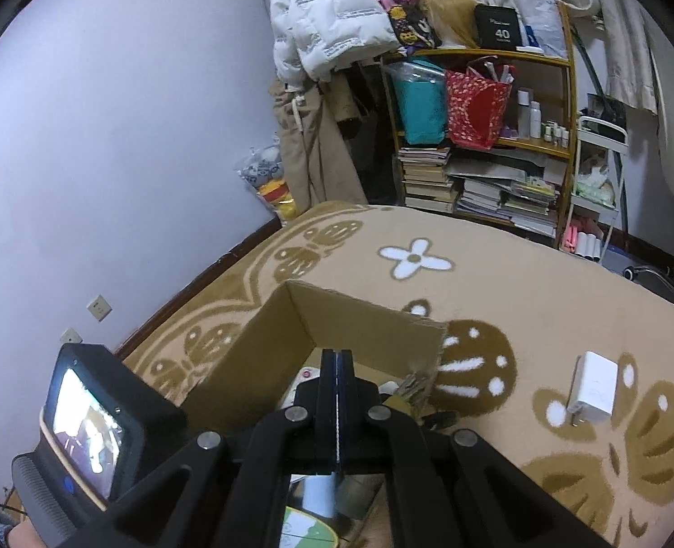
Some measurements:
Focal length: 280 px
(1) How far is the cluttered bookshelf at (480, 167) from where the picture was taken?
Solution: Looks like 90 cm.
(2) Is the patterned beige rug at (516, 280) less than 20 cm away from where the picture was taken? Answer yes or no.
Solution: no
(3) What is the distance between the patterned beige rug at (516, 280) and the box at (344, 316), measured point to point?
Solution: Looks like 25 cm.
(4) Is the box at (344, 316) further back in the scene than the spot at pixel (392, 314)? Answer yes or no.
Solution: yes
